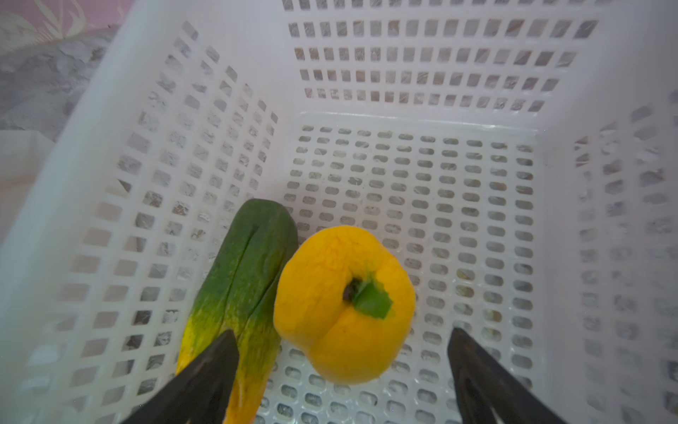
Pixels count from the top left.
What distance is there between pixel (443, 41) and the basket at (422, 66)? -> 1.7 cm.
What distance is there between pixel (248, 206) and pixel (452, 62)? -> 14.9 cm.
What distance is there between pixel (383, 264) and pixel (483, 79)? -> 12.6 cm.
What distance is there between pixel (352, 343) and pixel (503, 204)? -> 13.0 cm.
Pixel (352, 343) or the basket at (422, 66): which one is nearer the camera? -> Pixel (352, 343).
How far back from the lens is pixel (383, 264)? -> 10.7 cm.
